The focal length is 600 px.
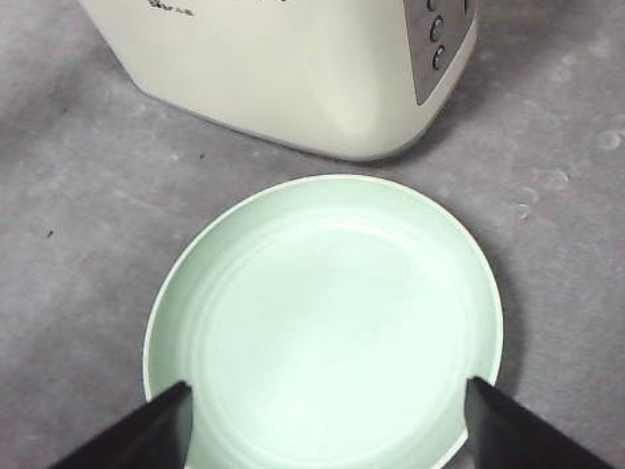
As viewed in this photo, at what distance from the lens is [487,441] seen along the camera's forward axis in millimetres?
104

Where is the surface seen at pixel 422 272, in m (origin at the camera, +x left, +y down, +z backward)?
(-0.065, 0.022, -0.352)

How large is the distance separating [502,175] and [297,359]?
0.173m

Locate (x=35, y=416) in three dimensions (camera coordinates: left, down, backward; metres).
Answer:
(0.169, 0.112, -0.368)

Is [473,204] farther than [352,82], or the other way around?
[473,204]

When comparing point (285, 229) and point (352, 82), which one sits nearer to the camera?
point (352, 82)

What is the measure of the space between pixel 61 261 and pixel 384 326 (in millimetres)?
235

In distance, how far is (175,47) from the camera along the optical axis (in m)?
0.377

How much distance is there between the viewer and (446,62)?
0.371 meters

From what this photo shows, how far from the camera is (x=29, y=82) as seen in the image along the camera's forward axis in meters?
0.543

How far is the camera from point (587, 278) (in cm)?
33.1

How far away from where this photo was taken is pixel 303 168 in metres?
0.419

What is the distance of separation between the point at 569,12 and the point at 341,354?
0.982 ft

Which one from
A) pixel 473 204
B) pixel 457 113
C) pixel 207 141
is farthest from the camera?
pixel 207 141

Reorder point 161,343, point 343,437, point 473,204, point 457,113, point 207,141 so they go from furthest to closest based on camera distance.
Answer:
point 207,141 → point 457,113 → point 473,204 → point 161,343 → point 343,437

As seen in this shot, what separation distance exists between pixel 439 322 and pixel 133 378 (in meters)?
0.188

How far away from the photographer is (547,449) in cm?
8.8

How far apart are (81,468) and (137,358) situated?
0.983 ft

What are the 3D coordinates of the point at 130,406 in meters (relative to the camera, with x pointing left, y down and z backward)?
(0.108, 0.103, -0.357)

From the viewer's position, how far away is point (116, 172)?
458 mm

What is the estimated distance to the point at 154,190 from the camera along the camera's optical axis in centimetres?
44.0

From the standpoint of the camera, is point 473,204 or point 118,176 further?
point 118,176

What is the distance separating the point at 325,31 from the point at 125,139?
233 millimetres
